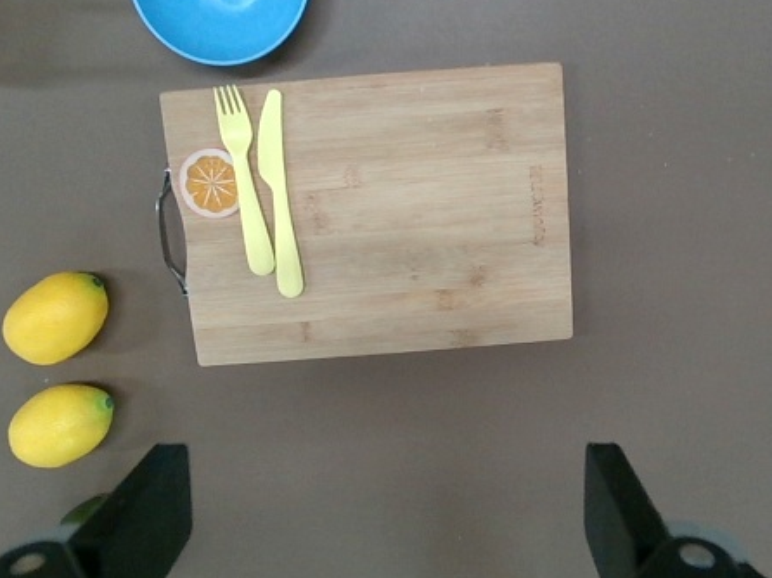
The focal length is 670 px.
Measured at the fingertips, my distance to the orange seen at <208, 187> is 43 centimeters.
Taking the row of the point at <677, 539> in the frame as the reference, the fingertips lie above it.
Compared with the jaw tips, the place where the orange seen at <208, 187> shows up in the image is higher.
